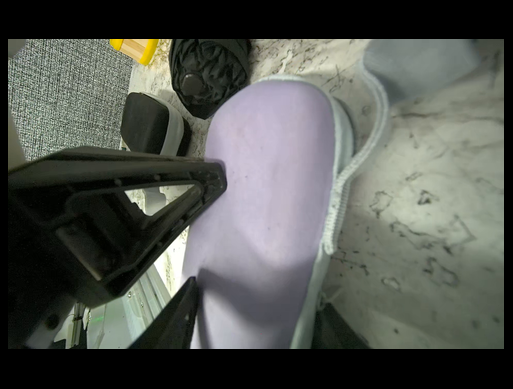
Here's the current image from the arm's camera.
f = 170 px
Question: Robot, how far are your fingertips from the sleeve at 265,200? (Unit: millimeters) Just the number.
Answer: 50

